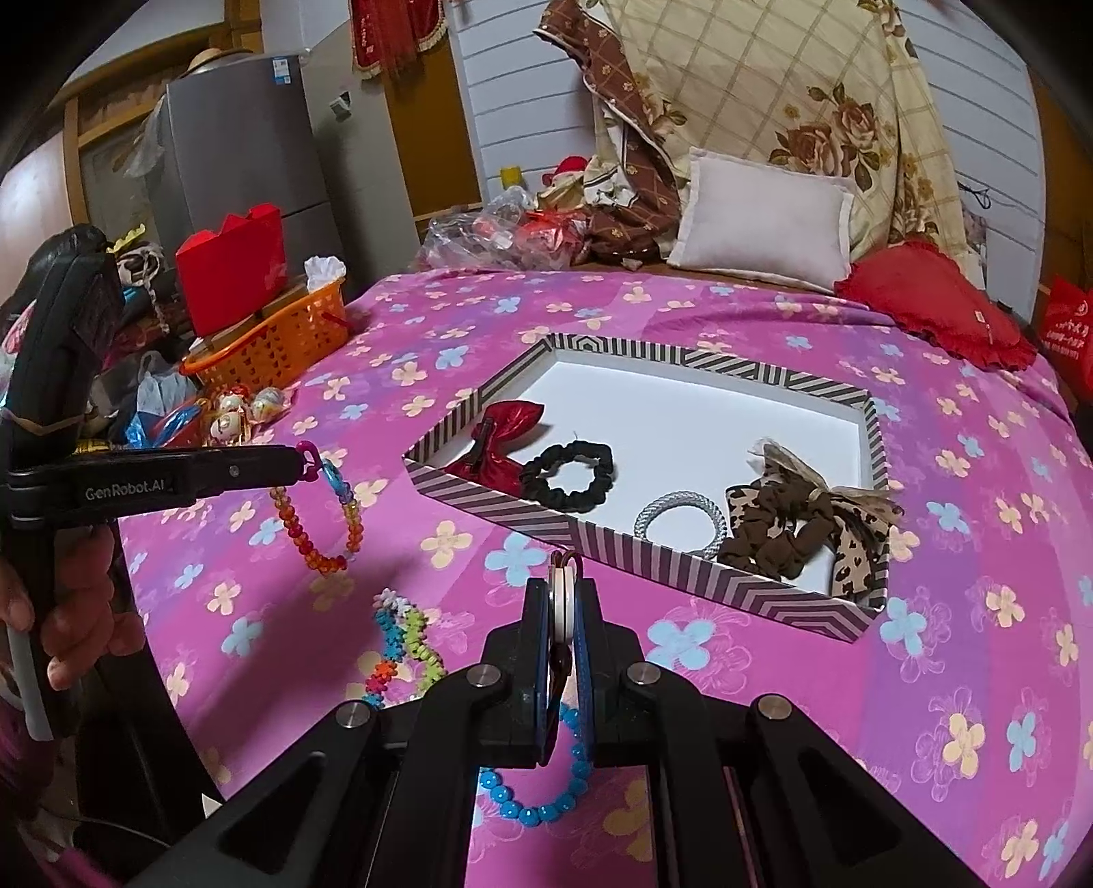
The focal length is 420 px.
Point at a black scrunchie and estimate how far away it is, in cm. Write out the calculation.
Location: (582, 501)
Edges: (520, 476), (612, 476)
Size in pixels = 612 - 520 = 92 px
Real size ≈ 6.5 cm
Distance from the camera = focal length · real size / size in pixels = 420 · 6.5 / 92 = 29.7 cm
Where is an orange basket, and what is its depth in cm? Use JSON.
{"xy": [274, 352], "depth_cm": 54.3}
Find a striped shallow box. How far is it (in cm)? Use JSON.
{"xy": [837, 618], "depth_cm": 17.3}
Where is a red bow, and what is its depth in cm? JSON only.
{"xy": [506, 421], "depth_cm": 33.8}
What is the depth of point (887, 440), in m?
0.290
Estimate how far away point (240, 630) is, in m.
0.244
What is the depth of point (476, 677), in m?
0.077
